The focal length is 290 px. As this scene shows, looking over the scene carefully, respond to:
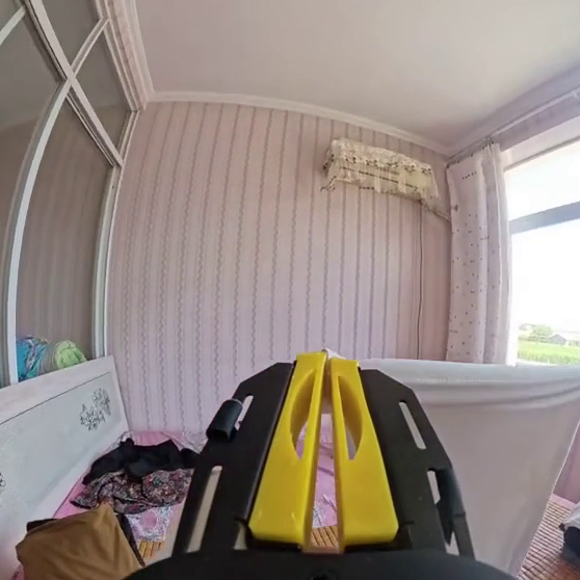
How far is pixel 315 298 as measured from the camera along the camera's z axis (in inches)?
83.67

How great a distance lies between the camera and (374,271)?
85.95 inches

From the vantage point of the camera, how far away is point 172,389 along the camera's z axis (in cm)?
189.5

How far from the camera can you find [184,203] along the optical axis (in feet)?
6.536

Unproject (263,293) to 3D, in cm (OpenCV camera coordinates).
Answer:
(-18.6, 2.2, 206.7)

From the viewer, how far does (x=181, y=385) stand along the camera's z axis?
1.915m

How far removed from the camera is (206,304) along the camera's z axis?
1994mm

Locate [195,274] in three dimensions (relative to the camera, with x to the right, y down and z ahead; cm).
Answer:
(-64.7, -11.8, 199.8)

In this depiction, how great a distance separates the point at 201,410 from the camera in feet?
6.311

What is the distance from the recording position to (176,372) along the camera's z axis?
1.906 m

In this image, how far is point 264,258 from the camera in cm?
210.0
